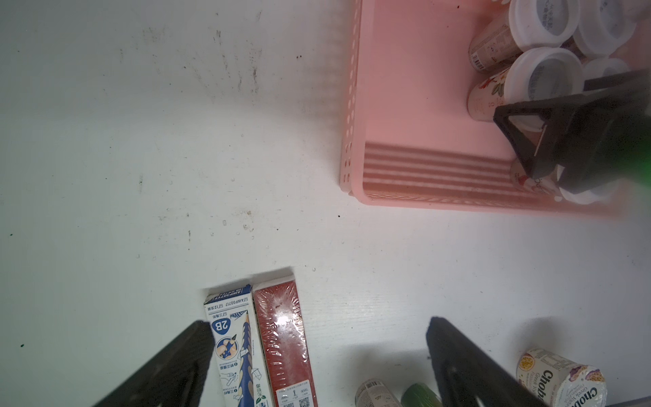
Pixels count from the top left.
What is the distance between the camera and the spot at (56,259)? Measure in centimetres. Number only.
21.8
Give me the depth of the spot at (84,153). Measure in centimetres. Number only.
21.9
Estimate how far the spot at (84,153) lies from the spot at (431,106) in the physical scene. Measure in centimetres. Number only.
38.1
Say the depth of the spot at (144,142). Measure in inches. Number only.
9.0
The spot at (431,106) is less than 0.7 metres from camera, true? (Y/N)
Y
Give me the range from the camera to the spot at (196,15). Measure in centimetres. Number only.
23.2
